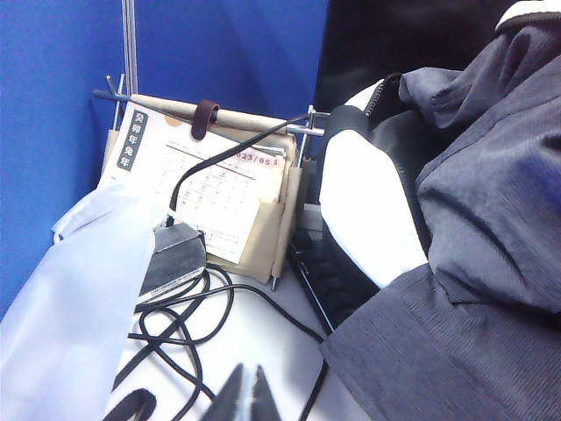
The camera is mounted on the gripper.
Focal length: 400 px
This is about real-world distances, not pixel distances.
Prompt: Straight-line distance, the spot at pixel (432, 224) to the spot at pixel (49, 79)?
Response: Roughly 32.7 centimetres in a straight line.

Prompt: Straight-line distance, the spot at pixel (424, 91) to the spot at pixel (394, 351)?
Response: Roughly 21.5 centimetres in a straight line.

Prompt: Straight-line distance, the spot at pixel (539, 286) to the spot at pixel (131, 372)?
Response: Roughly 26.7 centimetres in a straight line.

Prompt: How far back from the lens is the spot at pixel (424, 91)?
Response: 33.7 centimetres, roughly.

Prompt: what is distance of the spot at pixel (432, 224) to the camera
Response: I'd say 28.1 centimetres.

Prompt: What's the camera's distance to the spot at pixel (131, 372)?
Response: Around 28.9 centimetres.

